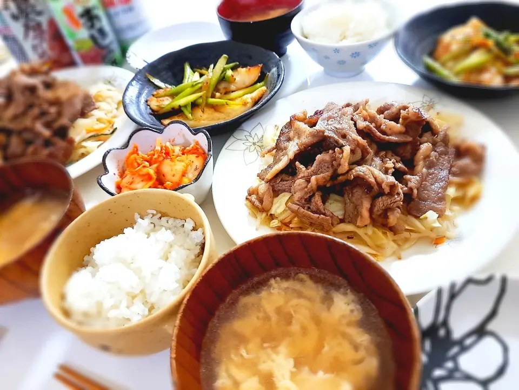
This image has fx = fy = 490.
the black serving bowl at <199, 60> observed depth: 53cm
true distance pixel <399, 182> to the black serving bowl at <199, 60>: 27cm
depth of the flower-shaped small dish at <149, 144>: 43cm
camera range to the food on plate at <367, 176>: 37cm
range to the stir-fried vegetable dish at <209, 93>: 49cm
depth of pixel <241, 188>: 42cm
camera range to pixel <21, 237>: 27cm
